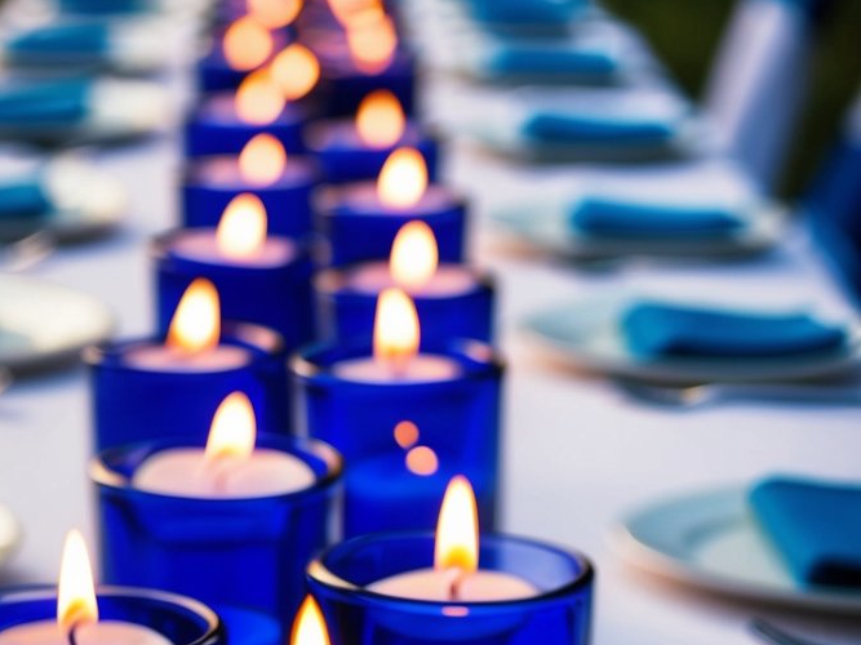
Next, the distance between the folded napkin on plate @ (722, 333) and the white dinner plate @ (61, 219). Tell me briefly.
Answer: roughly 2.4 ft
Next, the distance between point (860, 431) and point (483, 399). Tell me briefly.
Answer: roughly 1.5 ft
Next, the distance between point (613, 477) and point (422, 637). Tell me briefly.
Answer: roughly 2.3 ft
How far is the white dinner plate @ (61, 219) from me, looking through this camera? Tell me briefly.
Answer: Roughly 9.3 ft from the viewpoint.
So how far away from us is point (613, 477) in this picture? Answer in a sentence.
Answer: It's about 6.7 ft away.
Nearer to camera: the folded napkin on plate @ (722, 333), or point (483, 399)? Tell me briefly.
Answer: Looks like point (483, 399).
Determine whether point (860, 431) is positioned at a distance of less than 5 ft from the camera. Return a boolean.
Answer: false
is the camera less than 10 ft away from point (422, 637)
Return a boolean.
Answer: true
